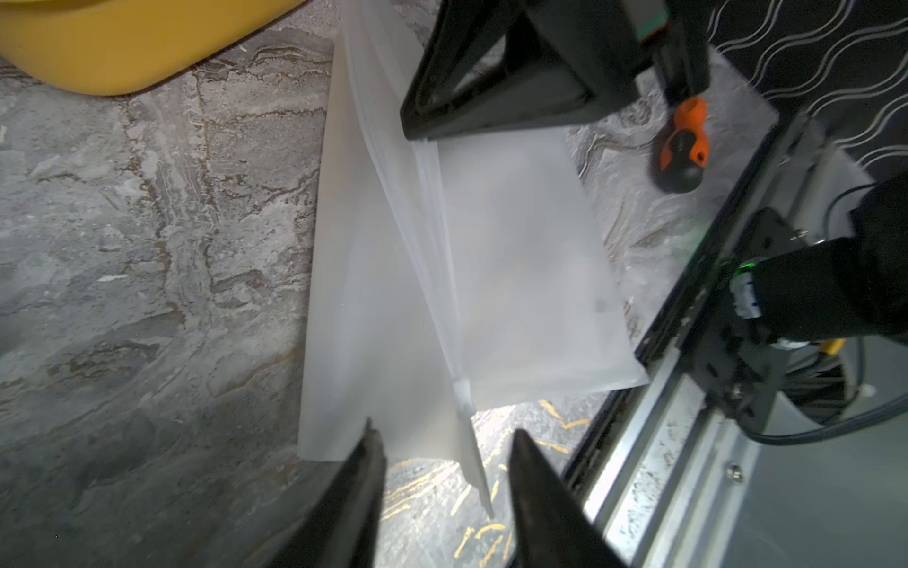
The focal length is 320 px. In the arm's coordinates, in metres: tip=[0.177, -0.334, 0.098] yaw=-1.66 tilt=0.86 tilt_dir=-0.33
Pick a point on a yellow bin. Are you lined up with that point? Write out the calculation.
Yellow bin: pixel (92, 46)
Going straight down, the gripper lands at: (405, 425)
Gap right in the image: about -0.165 m
Gap up in the image: about 0.162 m
Image right, in the arm's axes = (cos(yaw), sin(yaw)) = (cos(-1.66), sin(-1.66)) = (-0.089, -0.996)
Image up, in the arm's axes = (-sin(yaw), cos(yaw)) = (0.996, -0.089)
Move = gap right * image right + gap up * image up = -0.165 * (-0.089, -0.996) + 0.162 * (0.996, -0.089) = (0.176, 0.150) m
Target = tip + move = (0.177, -0.334) + (0.176, 0.150) = (0.353, -0.184) m
Length of the move = sqrt(0.176^2 + 0.150^2) = 0.231 m
Lined up (within 0.02 m)? 0.231 >= 0.02, so no
